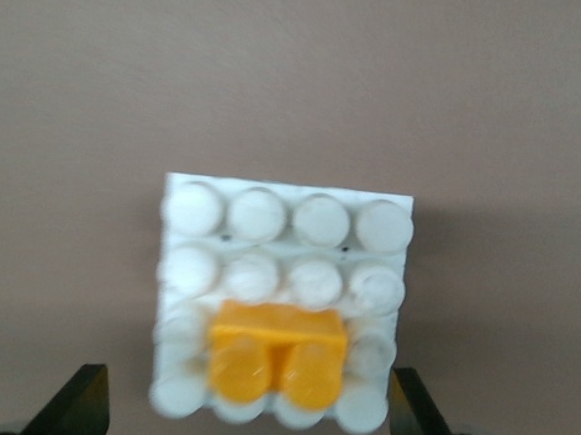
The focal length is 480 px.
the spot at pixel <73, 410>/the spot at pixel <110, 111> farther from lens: spot at pixel <110, 111>
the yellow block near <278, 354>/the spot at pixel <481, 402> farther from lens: spot at pixel <481, 402>
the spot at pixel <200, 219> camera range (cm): 23.5
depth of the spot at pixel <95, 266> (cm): 26.1
